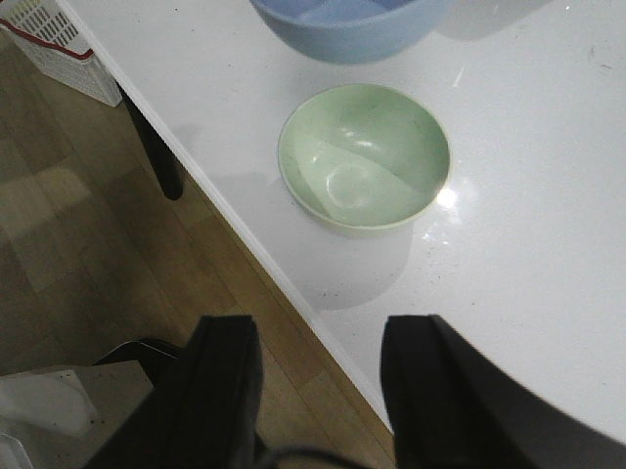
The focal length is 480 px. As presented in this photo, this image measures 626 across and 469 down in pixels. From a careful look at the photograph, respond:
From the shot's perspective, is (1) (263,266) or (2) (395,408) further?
(1) (263,266)

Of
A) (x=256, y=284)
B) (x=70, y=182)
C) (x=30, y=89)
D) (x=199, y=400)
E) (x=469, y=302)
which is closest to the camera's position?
(x=199, y=400)

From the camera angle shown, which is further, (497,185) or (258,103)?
(258,103)

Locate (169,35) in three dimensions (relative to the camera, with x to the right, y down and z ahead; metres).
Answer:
(-0.144, -0.193, 0.498)

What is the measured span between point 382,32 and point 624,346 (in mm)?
300

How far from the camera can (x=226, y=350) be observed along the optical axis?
0.312ft

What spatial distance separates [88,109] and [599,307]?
143.9 cm

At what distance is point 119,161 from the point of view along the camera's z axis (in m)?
1.362

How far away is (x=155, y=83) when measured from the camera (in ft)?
1.543

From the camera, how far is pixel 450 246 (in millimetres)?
398

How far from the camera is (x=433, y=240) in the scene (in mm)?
401

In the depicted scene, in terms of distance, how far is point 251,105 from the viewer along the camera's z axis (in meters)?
0.460

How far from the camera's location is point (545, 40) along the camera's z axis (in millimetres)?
506

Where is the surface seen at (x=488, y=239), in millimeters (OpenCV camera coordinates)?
(149, 14, 402)

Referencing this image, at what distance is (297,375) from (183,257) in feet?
1.366

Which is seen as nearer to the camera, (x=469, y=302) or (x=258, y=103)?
(x=469, y=302)

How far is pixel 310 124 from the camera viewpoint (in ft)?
1.297

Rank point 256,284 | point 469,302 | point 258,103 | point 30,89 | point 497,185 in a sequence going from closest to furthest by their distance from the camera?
1. point 469,302
2. point 497,185
3. point 258,103
4. point 256,284
5. point 30,89

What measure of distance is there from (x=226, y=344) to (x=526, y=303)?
0.340 metres

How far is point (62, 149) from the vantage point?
138.1 centimetres

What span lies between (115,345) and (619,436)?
3.466 ft

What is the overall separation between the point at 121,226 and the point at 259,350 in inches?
49.68

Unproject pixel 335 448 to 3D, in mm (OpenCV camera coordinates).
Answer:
(54, 485, 1042)
